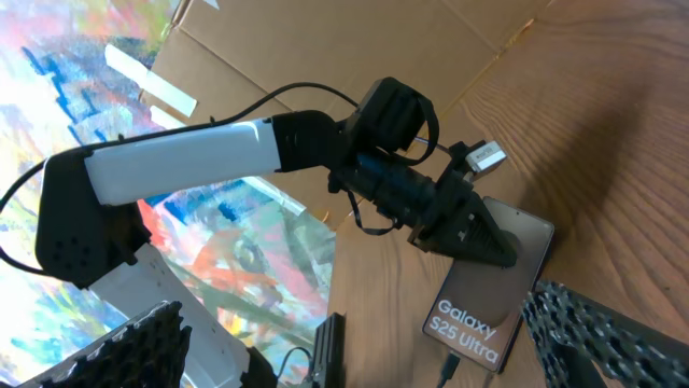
Looking at this photo, is the point at (44, 230) farther from the camera than the point at (538, 326)?
Options: No | Yes
=> Yes
Looking at this photo, is the point at (173, 281) farther from the camera than the point at (454, 49)?
Options: No | Yes
=> No
Looking at this photo, is the point at (665, 300) farther from the camera than the point at (197, 223)?
Options: Yes | No
=> No
What's the spatial distance between the point at (197, 223) and the point at (538, 326)?
Options: 106 cm | 74 cm
=> 106 cm
So how far away from us is the point at (154, 338) in this picture?
Options: 3 cm | 1 cm | 5 cm | 8 cm
=> 8 cm
Find the real distance, not the image one, between the point at (665, 300) and the point at (173, 281).
Options: 45 cm | 88 cm
=> 45 cm
